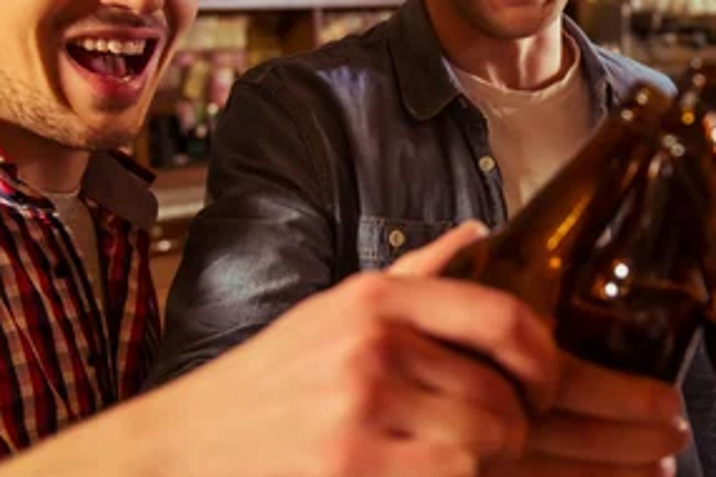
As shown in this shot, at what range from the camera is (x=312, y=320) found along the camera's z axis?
612 mm

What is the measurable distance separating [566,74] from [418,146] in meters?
0.31

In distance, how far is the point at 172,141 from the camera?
4.94 meters

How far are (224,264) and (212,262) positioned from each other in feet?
0.06

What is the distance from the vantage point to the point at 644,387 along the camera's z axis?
643mm

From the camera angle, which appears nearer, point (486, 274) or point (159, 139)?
point (486, 274)

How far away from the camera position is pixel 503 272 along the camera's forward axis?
658 mm

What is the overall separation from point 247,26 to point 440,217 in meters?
4.11

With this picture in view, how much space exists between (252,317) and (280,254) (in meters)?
0.08

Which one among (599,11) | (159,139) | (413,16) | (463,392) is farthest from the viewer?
(599,11)

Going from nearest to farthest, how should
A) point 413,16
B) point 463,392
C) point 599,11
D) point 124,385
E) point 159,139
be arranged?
point 463,392
point 124,385
point 413,16
point 159,139
point 599,11

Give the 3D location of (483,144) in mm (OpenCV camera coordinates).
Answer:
(162, -121, 1372)

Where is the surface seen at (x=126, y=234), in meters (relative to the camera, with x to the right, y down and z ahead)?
(-0.28, -0.01, 1.36)

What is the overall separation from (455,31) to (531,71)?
12 cm

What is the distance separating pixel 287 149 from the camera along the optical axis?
125 centimetres

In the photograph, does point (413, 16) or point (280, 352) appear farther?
point (413, 16)

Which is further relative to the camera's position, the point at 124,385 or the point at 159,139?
the point at 159,139

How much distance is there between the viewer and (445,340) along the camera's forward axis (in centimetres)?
61

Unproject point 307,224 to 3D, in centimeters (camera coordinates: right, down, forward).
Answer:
(-5, -2, 122)

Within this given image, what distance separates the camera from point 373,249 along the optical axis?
1.28m

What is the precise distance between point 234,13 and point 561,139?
3.88 meters

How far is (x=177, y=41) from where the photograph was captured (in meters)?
1.35

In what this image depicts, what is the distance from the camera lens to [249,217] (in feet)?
3.94
